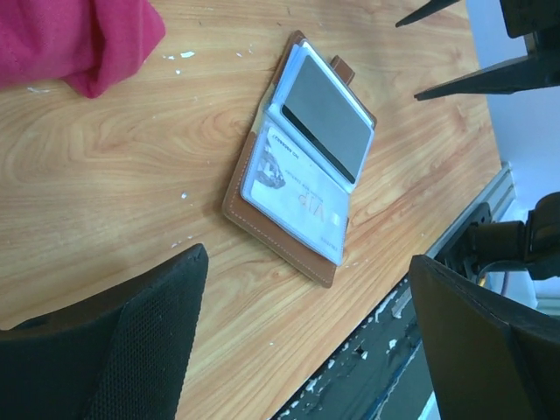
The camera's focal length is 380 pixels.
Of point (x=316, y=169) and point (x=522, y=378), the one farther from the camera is point (x=316, y=169).
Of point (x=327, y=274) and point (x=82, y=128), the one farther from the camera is point (x=327, y=274).
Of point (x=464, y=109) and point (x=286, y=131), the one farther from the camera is point (x=464, y=109).
